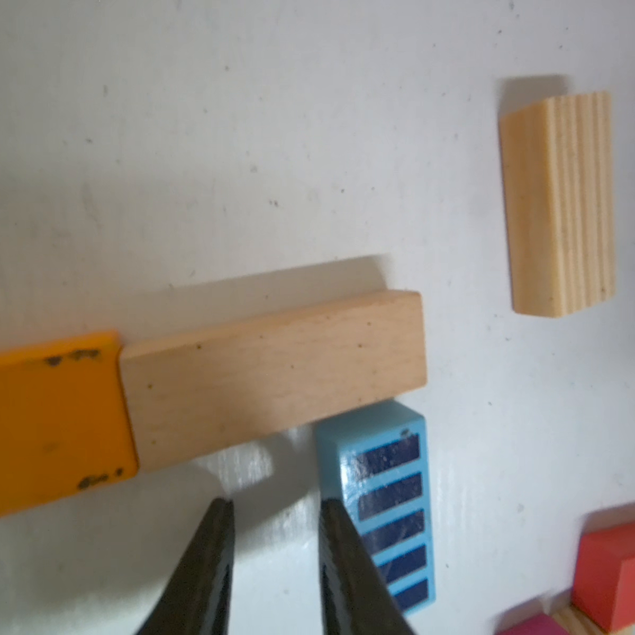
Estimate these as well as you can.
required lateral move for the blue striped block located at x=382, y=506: right
